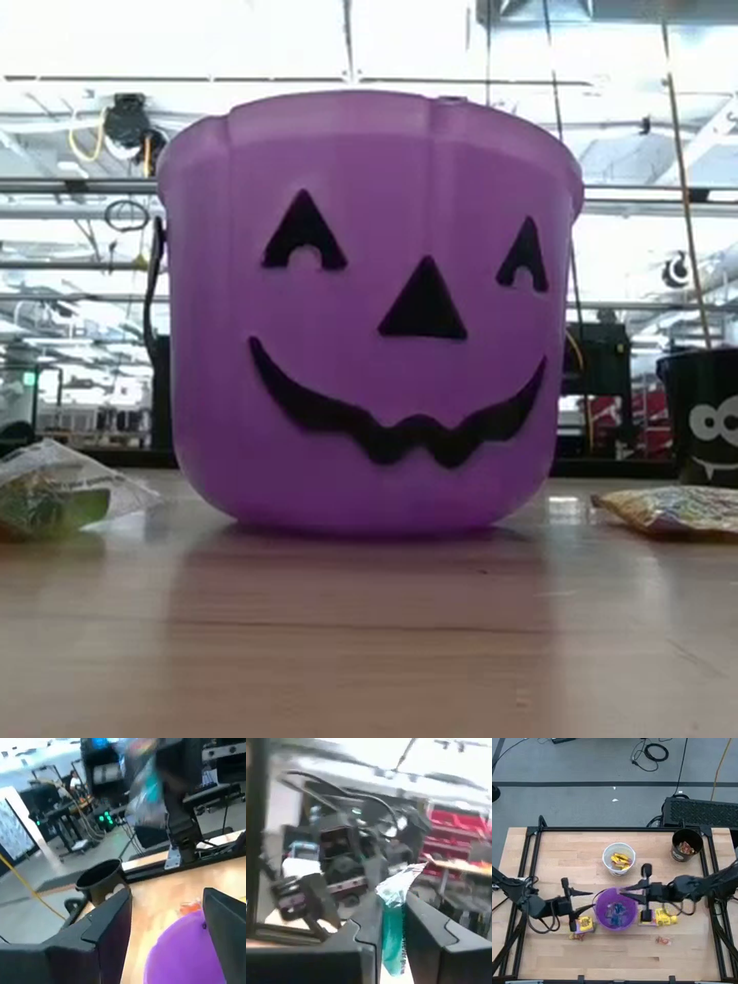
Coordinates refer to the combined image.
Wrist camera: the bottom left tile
Checking: how far is the purple bucket at (201,950) from my camera right now? Round it. -> I'd estimate 0.3 m.
Checking: how far is the point at (194,825) from my camera right now? Round it. -> I'd estimate 0.7 m.
Checking: how far is the point at (12,937) from my camera right now? Round it. -> I'd estimate 2.8 m.
Checking: how far is the point at (39,753) from my camera right now? Round it. -> I'd estimate 5.2 m.
Checking: how far is the point at (179,854) from my camera right now? Round it. -> I'd estimate 0.7 m.
Checking: how far is the point at (71,794) from my camera right now? Round it. -> I'd estimate 4.8 m.
what is distance of the point at (22,754) to the camera
Round it. -> The depth is 5.2 m.
Between the point at (194,825) and the point at (39,753), what's the distance? Round it. -> The distance is about 5.5 m.
